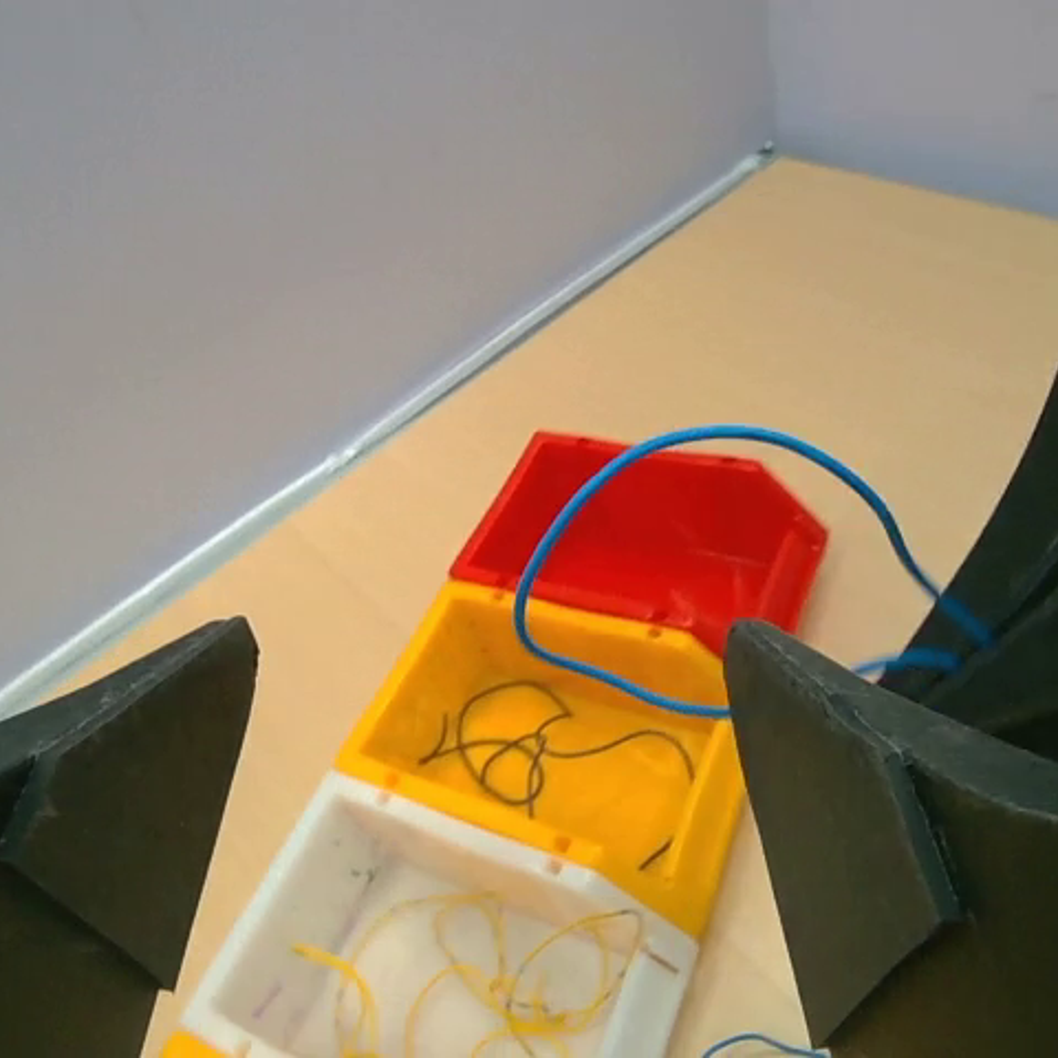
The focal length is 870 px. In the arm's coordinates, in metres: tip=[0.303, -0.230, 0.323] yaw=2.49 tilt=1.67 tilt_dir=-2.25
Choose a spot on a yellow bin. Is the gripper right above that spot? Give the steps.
Yellow bin: pixel (483, 732)
Where the gripper would land: below the picture
Gap right in the picture ≈ -0.090 m
Gap up in the picture ≈ 0.175 m
Picture right, in the arm's axes = (cos(yaw), sin(yaw)) = (cos(2.49), sin(2.49)) = (-0.795, 0.606)
Picture up, in the arm's axes = (-sin(yaw), cos(yaw)) = (-0.606, -0.795)
Move = gap right × picture right + gap up × picture up = -0.090 × (-0.795, 0.606) + 0.175 × (-0.606, -0.795) = (-0.034, -0.194) m
Goal = tip + move = (0.303, -0.230) + (-0.034, -0.194) = (0.269, -0.424) m
Length of the move = √((-0.034)² + (-0.194)²) = 0.197 m
Lined up (within 0.02 m)? 0.197 ≥ 0.02, so no
